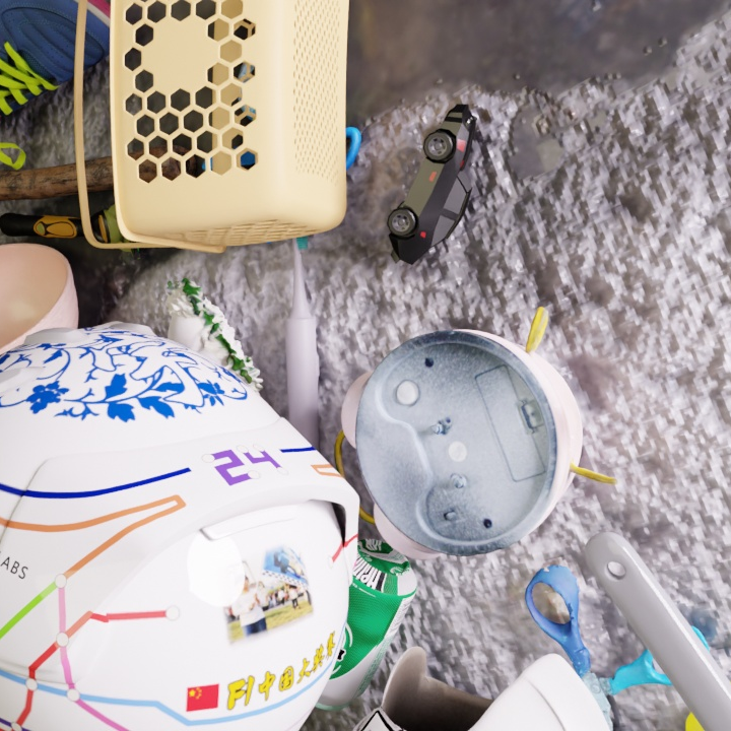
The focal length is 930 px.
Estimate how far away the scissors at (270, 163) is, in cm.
59.1
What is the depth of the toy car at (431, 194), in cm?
51.1
